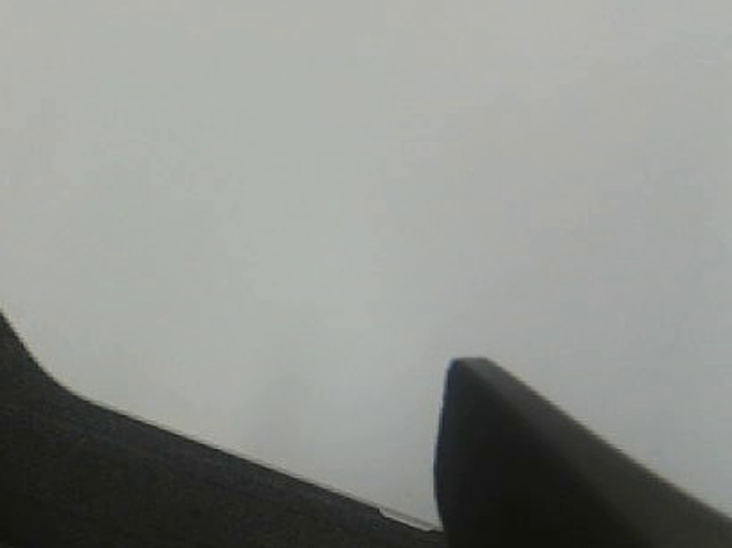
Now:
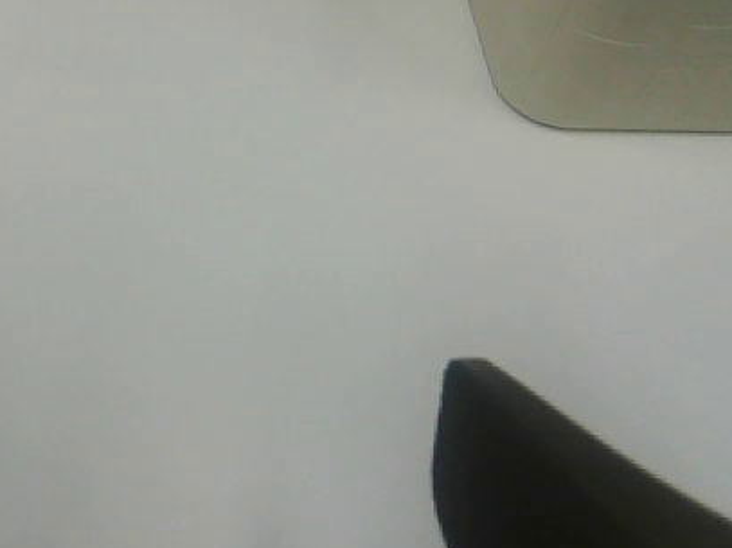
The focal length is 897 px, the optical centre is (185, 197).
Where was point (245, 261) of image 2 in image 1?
[401, 67]
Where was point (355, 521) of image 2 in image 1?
hidden
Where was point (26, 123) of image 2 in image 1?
out of view
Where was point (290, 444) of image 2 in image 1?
[412, 287]
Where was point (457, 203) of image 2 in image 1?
[680, 33]
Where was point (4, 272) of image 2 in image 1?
[123, 37]
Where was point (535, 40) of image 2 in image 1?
out of view
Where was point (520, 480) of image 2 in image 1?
on the gripper
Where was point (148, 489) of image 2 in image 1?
[248, 307]
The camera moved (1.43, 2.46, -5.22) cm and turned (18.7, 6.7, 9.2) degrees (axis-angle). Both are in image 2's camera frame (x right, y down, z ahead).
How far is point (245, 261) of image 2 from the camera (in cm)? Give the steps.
Same point in image 1: (401, 67)
Lens distortion: small
Without the rotation = (401, 67) rotated by (-18.7, -6.7, -9.2) degrees = (293, 337)
Shift in y = 337 - 261 = 76 px
Pixels from centre = 337 - 197 = 140 px
Depth = (focal length * move down - pixels from centre * move ahead) / shift = (897 * 2.46 - 140 * (-5.22)) / 76 = (2206.62 - (-730.8)) / 76 = 2937.42 / 76 = 38.7 cm
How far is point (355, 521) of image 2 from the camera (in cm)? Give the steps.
Same point in image 1: hidden, so can't triangulate
Depth: about 32.6 cm
